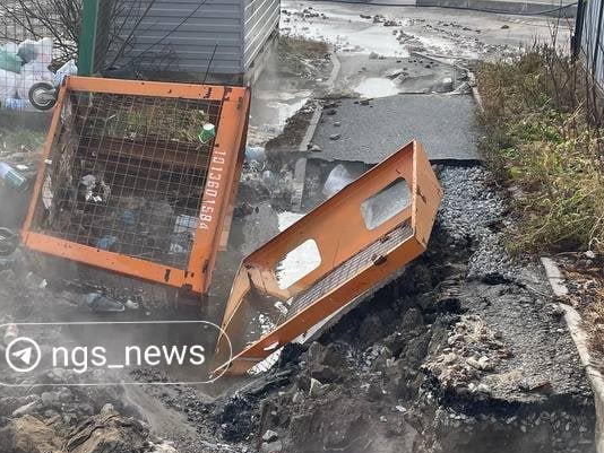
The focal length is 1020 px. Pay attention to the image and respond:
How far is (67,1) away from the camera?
29.2 feet

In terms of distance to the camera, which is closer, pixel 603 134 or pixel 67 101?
pixel 67 101

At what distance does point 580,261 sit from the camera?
19.6ft

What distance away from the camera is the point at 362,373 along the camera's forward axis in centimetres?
556

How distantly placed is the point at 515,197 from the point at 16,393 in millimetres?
3609

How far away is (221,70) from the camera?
10899 mm

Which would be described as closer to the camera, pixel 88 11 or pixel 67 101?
pixel 67 101

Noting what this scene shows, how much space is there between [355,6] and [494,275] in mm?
13803

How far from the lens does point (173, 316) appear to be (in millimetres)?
6310

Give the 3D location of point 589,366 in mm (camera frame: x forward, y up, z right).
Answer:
(4733, -633, 1289)

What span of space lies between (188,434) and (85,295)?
1397mm

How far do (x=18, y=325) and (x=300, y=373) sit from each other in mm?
1763

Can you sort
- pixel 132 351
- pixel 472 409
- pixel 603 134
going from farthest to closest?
pixel 603 134 > pixel 132 351 > pixel 472 409

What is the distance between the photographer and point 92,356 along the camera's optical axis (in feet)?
20.1

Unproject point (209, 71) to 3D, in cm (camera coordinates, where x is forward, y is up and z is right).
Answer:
(1084, 165, -99)

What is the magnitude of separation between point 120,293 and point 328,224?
1.39m

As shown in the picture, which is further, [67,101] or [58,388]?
[67,101]

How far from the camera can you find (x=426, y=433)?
4810 millimetres

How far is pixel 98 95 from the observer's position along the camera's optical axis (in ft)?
21.7

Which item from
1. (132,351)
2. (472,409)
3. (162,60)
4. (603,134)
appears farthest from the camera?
(162,60)

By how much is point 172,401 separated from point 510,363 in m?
1.95

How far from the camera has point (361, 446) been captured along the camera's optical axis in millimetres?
5039

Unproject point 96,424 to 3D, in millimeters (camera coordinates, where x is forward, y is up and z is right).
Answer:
(4990, -981, -1019)
